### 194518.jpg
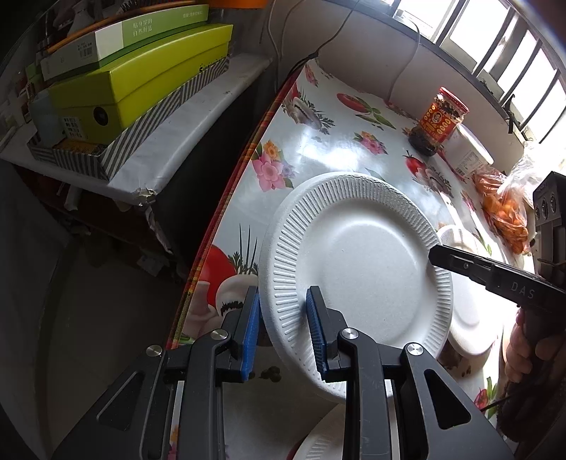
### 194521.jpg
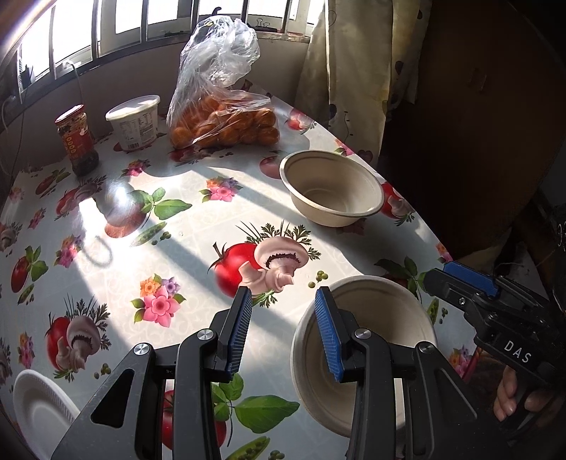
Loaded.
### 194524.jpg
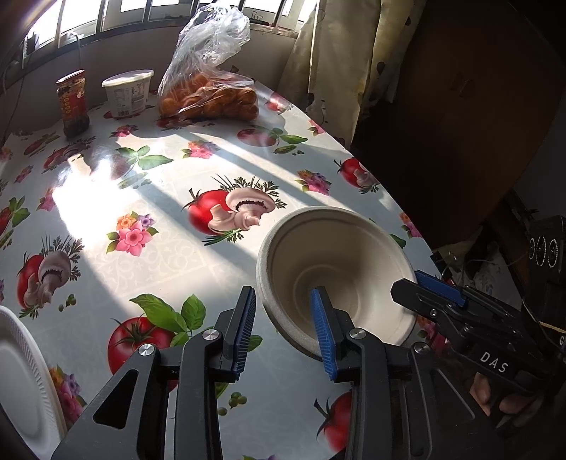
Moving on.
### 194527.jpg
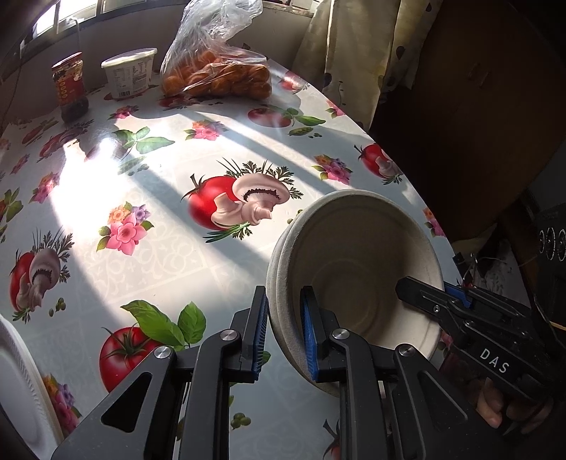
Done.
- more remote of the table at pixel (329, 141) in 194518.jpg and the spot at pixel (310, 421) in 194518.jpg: the table at pixel (329, 141) in 194518.jpg
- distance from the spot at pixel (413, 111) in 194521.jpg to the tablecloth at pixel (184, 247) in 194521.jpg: 0.98 m
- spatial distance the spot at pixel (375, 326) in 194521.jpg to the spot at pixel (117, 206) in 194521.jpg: 0.35 m
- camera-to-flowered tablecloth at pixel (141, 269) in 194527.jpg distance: 0.15 m
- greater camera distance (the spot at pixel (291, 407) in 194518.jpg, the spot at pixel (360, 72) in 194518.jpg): the spot at pixel (360, 72) in 194518.jpg
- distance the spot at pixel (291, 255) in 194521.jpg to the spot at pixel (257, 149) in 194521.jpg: 0.22 m
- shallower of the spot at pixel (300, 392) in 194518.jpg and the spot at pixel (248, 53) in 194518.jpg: the spot at pixel (300, 392) in 194518.jpg
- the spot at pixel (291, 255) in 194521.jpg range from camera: 0.23 m
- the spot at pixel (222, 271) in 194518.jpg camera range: 0.14 m
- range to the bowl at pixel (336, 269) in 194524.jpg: 0.19 m
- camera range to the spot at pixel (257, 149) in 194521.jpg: 0.36 m
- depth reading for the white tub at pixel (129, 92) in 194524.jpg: 0.27 m
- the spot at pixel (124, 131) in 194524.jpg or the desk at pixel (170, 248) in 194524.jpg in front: the desk at pixel (170, 248) in 194524.jpg
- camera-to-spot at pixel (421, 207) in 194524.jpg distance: 0.83 m
